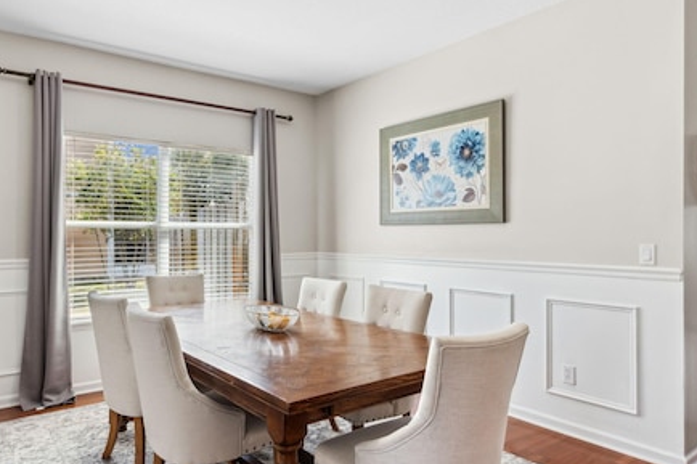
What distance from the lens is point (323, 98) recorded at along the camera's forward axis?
17.0 ft

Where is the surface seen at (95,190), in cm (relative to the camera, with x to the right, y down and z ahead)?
(-196, -32, 379)

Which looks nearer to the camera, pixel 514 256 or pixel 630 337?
pixel 630 337

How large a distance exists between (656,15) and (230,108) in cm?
313

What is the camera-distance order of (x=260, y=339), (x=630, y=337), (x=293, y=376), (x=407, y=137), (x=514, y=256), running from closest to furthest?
(x=293, y=376) < (x=260, y=339) < (x=630, y=337) < (x=514, y=256) < (x=407, y=137)

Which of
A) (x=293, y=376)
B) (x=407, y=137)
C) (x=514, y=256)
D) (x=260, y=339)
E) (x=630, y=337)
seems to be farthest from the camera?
(x=407, y=137)

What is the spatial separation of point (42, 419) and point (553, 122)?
12.4 ft

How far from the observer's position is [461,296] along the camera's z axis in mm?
3865

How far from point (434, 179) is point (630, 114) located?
1397mm

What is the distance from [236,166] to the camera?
4662 mm

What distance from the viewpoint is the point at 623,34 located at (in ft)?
10.00

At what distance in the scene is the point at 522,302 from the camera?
3519mm

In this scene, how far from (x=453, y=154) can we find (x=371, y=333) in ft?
6.00

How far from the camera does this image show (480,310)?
148 inches

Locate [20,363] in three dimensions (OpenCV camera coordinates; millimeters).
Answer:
(-2322, 931, 3401)

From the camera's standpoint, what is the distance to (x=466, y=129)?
12.6ft

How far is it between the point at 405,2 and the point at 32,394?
11.7 ft

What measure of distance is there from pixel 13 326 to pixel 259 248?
2.04 meters

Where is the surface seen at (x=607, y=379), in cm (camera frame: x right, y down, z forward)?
(147, 85, 313)

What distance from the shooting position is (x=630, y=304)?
3032 millimetres

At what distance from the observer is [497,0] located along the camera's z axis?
3235mm

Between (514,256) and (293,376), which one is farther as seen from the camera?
(514,256)

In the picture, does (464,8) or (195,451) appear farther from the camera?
(464,8)
